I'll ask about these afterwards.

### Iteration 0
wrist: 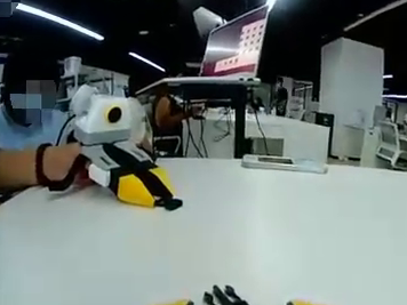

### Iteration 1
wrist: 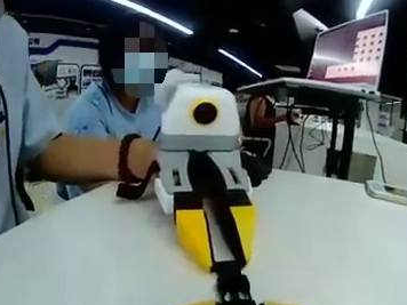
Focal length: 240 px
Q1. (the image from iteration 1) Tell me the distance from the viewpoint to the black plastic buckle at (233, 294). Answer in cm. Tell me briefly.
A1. Roughly 11.6 centimetres.


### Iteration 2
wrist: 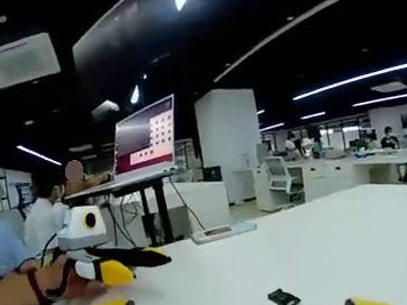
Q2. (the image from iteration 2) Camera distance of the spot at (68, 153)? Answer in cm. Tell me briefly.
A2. It's 505.9 centimetres away.

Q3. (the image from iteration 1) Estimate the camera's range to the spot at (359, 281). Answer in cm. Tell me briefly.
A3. Roughly 12.6 centimetres from the viewpoint.

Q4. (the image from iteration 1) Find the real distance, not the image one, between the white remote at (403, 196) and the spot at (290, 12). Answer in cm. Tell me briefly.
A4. 82.5 centimetres

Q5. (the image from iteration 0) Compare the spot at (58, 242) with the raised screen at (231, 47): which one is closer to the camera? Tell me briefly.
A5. The spot at (58, 242) sits closer.

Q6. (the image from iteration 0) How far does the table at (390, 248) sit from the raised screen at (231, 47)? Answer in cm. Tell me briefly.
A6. It's about 72.6 centimetres.

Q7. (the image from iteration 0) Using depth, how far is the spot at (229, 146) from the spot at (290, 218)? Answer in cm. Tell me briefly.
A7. 170.4 centimetres or so.

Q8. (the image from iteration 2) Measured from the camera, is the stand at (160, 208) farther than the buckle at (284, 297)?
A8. Yes

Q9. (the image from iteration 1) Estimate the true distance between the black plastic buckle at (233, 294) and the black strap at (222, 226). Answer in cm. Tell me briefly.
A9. I'd say 6.4 centimetres.

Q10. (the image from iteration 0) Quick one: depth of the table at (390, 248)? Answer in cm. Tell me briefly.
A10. 15.3 centimetres.

